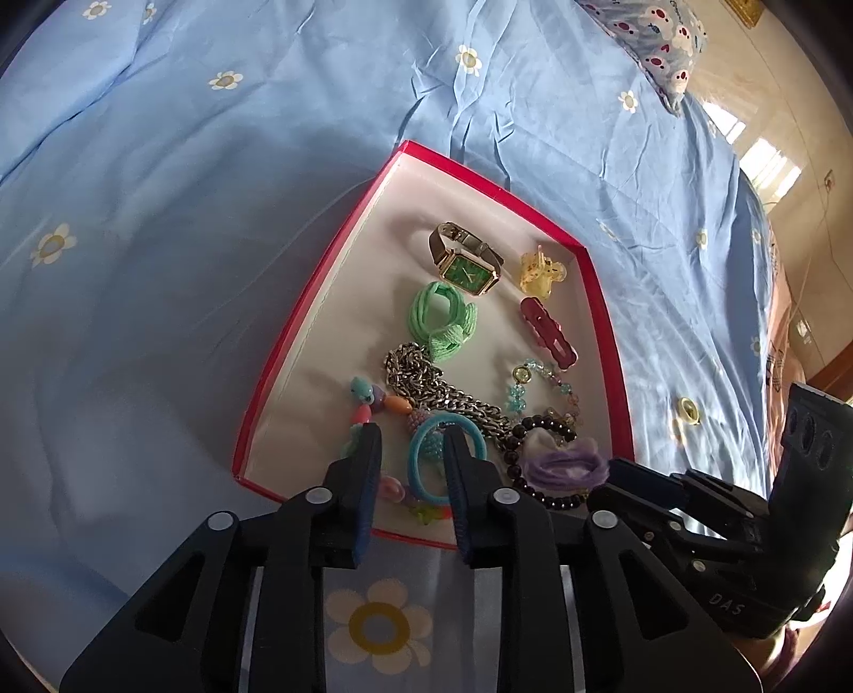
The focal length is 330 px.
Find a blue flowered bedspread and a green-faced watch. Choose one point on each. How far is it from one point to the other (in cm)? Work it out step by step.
Blue flowered bedspread: at (186, 186), depth ~ 18.3 cm
Green-faced watch: at (469, 272), depth ~ 20.2 cm
Difference in the image plane ~ 22.0 cm
Depth difference = 20.2 - 18.3 = 1.9 cm
Distance = sqrt(difference in the image plane**2 + depth difference**2) = sqrt(22.0**2 + 1.9**2) = 22.1 cm
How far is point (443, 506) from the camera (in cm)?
12.7
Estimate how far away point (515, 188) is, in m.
0.33
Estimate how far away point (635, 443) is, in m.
0.20
